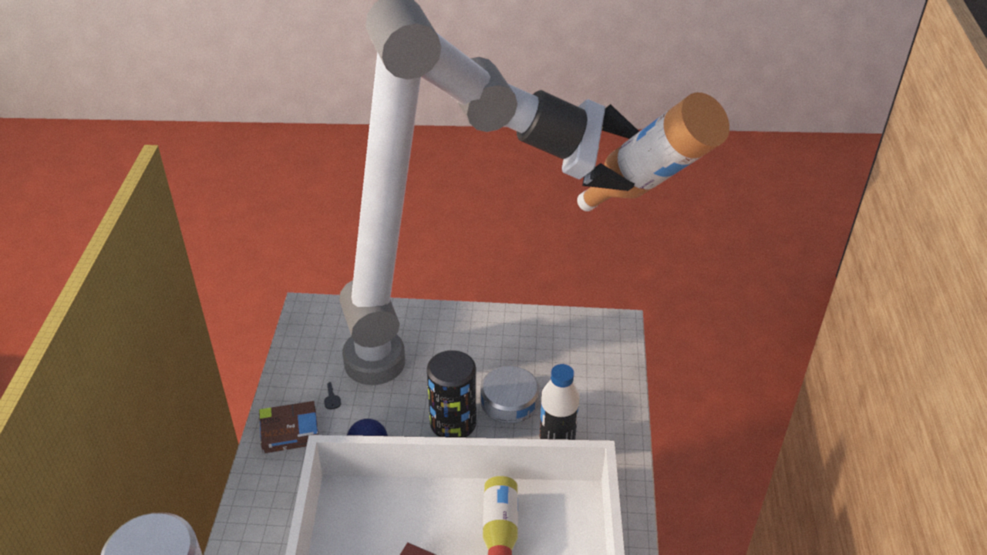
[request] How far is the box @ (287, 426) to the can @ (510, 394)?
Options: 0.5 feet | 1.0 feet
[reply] 1.0 feet
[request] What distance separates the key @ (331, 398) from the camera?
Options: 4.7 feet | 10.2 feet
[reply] 4.7 feet
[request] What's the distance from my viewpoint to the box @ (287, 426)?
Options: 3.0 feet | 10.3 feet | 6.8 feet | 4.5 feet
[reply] 4.5 feet
